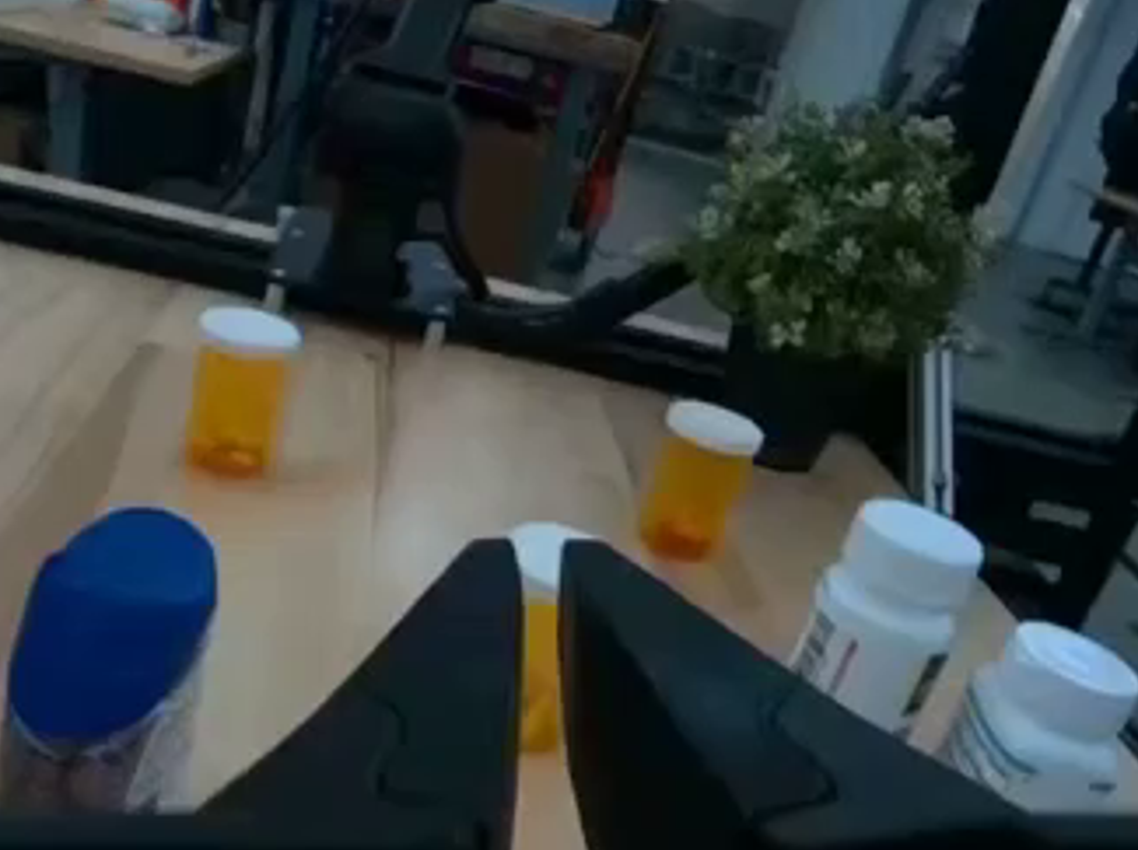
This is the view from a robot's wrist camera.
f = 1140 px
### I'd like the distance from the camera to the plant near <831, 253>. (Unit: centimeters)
59.5 cm

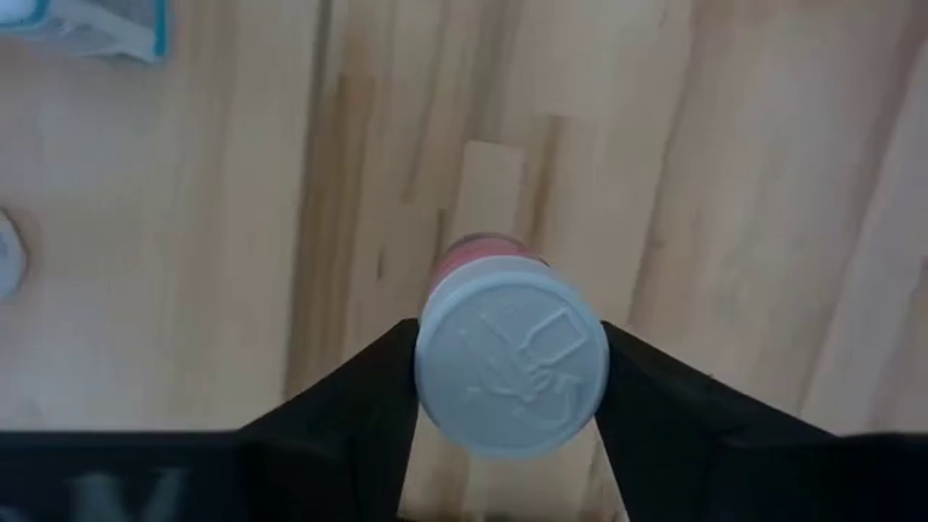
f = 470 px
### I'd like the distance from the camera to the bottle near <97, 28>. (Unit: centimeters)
15.3 cm

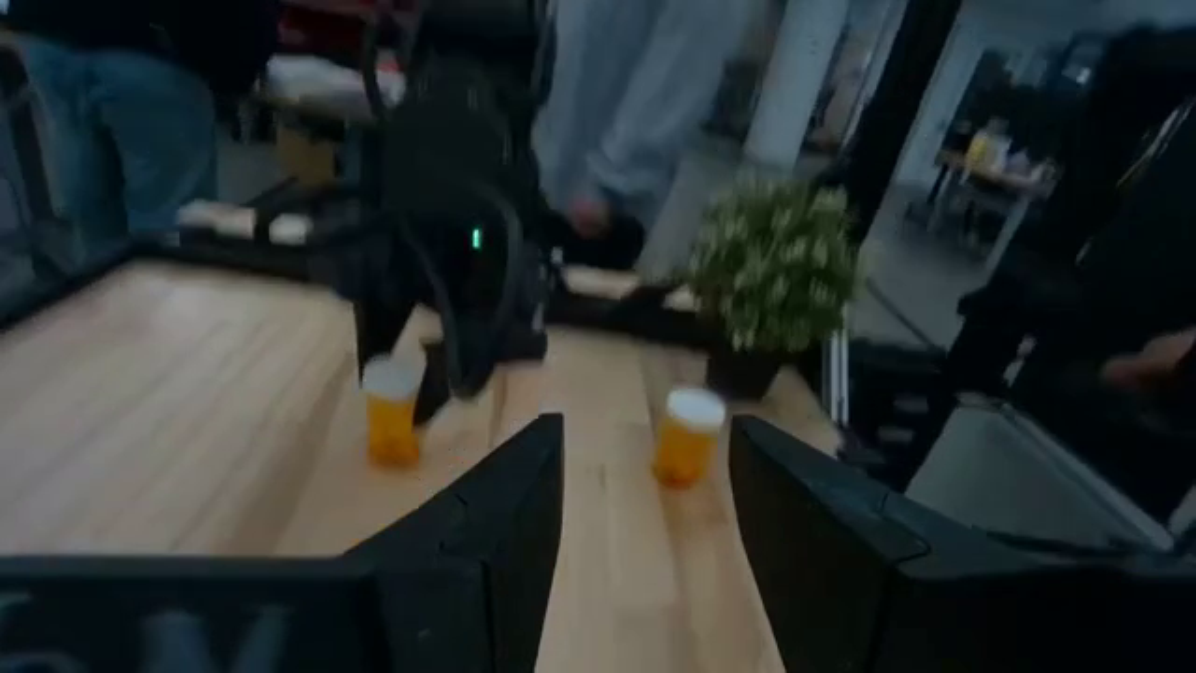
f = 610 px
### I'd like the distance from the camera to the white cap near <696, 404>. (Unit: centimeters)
46.9 cm

